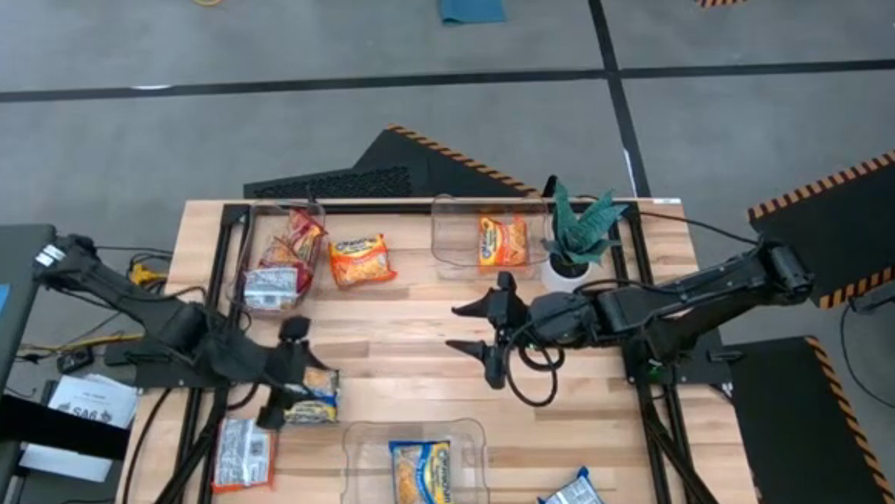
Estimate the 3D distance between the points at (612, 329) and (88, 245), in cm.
79.4
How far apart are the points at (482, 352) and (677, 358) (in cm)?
41.4
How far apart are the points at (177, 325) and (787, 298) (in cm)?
84.2
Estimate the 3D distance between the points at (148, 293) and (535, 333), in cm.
56.1
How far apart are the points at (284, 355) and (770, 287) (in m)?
0.693
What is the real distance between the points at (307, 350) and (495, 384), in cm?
31.2
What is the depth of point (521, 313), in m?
0.716
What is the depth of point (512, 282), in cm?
77.8
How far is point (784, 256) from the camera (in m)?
0.689
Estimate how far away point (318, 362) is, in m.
0.835
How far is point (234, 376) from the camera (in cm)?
66.1
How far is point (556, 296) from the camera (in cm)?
64.9
